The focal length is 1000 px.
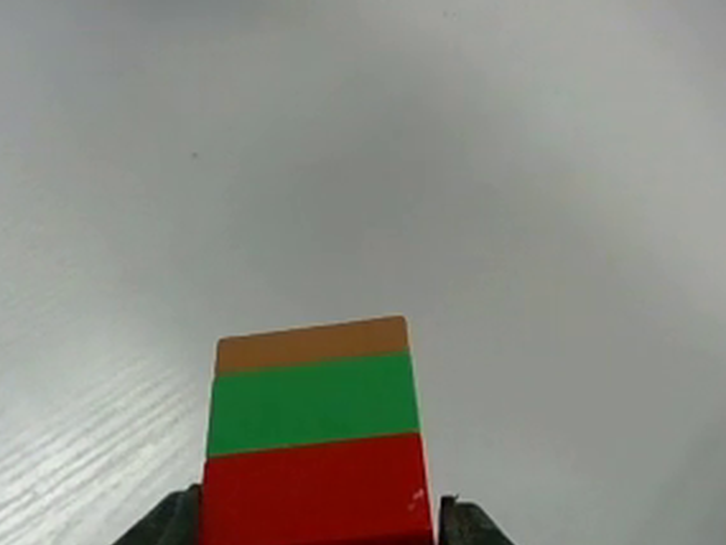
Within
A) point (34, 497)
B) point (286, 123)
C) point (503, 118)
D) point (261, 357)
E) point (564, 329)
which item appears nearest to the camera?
point (261, 357)

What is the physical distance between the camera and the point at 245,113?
0.478 metres

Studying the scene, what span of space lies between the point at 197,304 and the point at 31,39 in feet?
0.427

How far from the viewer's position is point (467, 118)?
56.3 centimetres

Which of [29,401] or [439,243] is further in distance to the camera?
[439,243]

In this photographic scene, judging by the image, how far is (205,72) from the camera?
47.4 cm

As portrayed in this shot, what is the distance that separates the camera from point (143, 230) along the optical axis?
422 millimetres

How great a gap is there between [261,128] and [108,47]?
0.250 ft

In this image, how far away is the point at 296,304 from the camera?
0.448m

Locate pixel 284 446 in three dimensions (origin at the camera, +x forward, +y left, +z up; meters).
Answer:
(0.142, 0.011, -0.025)

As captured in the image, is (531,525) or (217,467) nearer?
(217,467)

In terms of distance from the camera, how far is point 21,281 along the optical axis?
0.383 m

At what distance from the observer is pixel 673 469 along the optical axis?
0.538 m

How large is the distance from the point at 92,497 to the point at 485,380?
207 millimetres

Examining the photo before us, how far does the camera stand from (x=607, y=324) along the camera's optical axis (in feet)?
1.827

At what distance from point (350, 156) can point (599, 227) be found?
0.170 metres

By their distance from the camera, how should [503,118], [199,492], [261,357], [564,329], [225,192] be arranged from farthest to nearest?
[503,118], [564,329], [225,192], [261,357], [199,492]

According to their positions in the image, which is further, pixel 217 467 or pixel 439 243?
pixel 439 243

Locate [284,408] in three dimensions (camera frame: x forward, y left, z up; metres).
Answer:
(0.150, 0.012, -0.021)

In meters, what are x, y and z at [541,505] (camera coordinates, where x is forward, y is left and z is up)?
(0.476, -0.087, -0.113)

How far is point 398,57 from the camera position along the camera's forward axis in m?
0.552

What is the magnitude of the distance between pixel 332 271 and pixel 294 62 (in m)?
0.112

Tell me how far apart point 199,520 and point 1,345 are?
26.1cm
